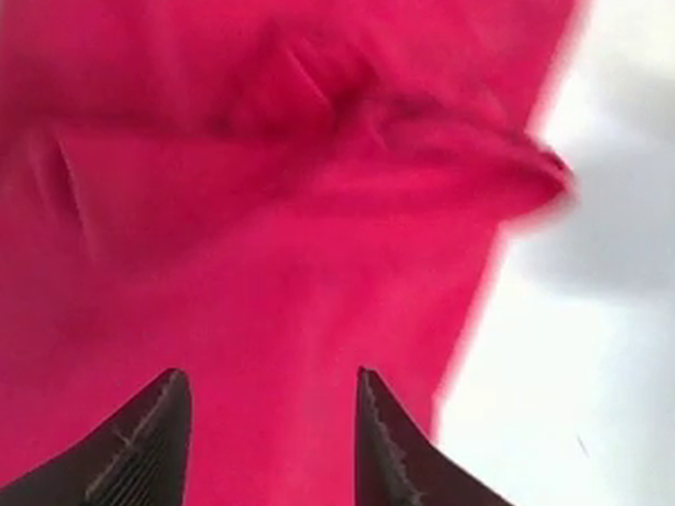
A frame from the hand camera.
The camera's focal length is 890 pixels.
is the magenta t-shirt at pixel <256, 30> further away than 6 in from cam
yes
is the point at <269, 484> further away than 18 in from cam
no
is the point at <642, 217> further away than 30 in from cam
no
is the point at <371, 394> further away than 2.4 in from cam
yes
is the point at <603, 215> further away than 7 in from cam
yes
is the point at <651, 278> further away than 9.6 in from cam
yes
